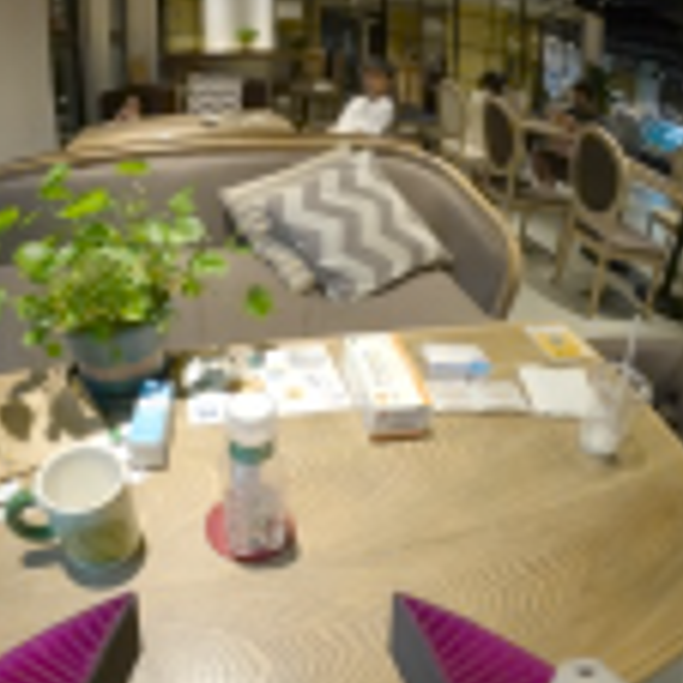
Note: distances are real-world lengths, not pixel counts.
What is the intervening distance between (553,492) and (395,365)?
0.255m

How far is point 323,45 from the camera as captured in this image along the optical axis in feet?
18.236

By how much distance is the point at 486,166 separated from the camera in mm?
3240

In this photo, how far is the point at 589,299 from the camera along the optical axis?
9.494ft

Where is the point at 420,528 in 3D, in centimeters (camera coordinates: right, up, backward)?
(8.5, -19.0, -52.0)

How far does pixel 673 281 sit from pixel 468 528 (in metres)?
3.486

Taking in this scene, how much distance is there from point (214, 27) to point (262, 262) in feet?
13.651

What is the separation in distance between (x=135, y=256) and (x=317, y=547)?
0.368m

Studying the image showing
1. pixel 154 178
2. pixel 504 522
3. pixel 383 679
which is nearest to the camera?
pixel 383 679

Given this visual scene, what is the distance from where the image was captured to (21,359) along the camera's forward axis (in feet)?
3.249

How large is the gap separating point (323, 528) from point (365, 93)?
10.040ft

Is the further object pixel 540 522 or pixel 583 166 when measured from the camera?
pixel 583 166

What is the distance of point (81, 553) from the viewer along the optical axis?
0.408 meters

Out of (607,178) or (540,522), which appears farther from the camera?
(607,178)

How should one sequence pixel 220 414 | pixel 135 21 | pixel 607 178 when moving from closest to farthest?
1. pixel 220 414
2. pixel 607 178
3. pixel 135 21

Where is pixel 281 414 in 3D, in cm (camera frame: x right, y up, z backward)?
(-7.5, -9.0, -65.8)

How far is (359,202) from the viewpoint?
1.463 m

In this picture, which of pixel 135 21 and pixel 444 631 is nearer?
pixel 444 631

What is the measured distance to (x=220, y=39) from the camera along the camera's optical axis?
4477 millimetres

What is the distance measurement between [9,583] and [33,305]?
0.324m

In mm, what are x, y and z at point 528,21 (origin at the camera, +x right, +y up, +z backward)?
(2586, 4227, -5610)

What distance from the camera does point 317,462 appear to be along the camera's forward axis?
59.0 cm

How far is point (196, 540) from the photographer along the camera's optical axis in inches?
18.88
